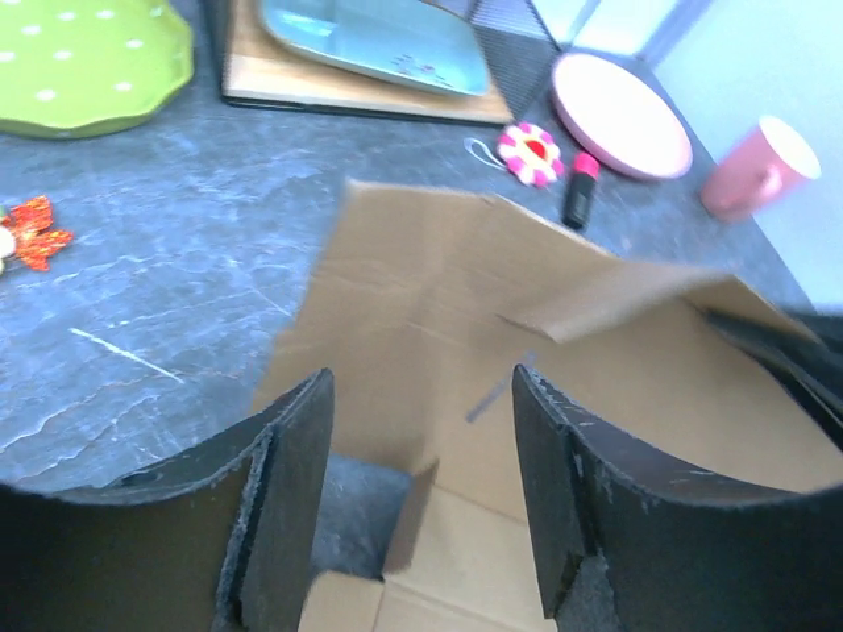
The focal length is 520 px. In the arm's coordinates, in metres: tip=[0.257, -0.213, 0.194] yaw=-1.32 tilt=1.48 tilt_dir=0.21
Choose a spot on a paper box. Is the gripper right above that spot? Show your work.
Paper box: pixel (443, 289)
Going straight down, the gripper lands at: (302, 518)
Gap right in the picture ≈ 0.019 m
Gap up in the picture ≈ 0.058 m
Picture right, in the arm's axes = (cos(yaw), sin(yaw)) = (cos(-1.32), sin(-1.32)) = (0.248, -0.969)
Picture up, in the arm's axes = (-sin(yaw), cos(yaw)) = (0.969, 0.248)
Move = gap right × picture right + gap up × picture up = 0.019 × (0.248, -0.969) + 0.058 × (0.969, 0.248) = (0.061, -0.004) m
Goal = tip + move = (0.257, -0.213) + (0.061, -0.004) = (0.318, -0.217) m
Distance to move = √(0.061² + (-0.004)²) = 0.061 m
Lined up (within 0.02 m)? 0.061 ≥ 0.02, so no
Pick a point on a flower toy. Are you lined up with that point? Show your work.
Flower toy: pixel (528, 150)
Going straight down, the gripper lands at: (302, 518)
Gap right in the picture ≈ 0.172 m
Gap up in the picture ≈ 0.360 m
Picture right, in the arm's axes = (cos(yaw), sin(yaw)) = (cos(-1.32), sin(-1.32)) = (0.248, -0.969)
Picture up, in the arm's axes = (-sin(yaw), cos(yaw)) = (0.969, 0.248)
Move = gap right × picture right + gap up × picture up = 0.172 × (0.248, -0.969) + 0.360 × (0.969, 0.248) = (0.391, -0.077) m
Goal = tip + move = (0.257, -0.213) + (0.391, -0.077) = (0.648, -0.290) m
Distance to move = √(0.391² + (-0.077)²) = 0.399 m
Lined up (within 0.02 m)? 0.399 ≥ 0.02, so no
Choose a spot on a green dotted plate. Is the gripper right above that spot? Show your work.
Green dotted plate: pixel (88, 66)
Going straight down, the gripper lands at: (302, 518)
Gap right in the picture ≈ -0.197 m
Gap up in the picture ≈ 0.289 m
Picture right, in the arm's axes = (cos(yaw), sin(yaw)) = (cos(-1.32), sin(-1.32)) = (0.248, -0.969)
Picture up, in the arm's axes = (-sin(yaw), cos(yaw)) = (0.969, 0.248)
Move = gap right × picture right + gap up × picture up = -0.197 × (0.248, -0.969) + 0.289 × (0.969, 0.248) = (0.231, 0.263) m
Goal = tip + move = (0.257, -0.213) + (0.231, 0.263) = (0.488, 0.050) m
Distance to move = √(0.231² + 0.263²) = 0.350 m
Lined up (within 0.02 m)? 0.350 ≥ 0.02, so no
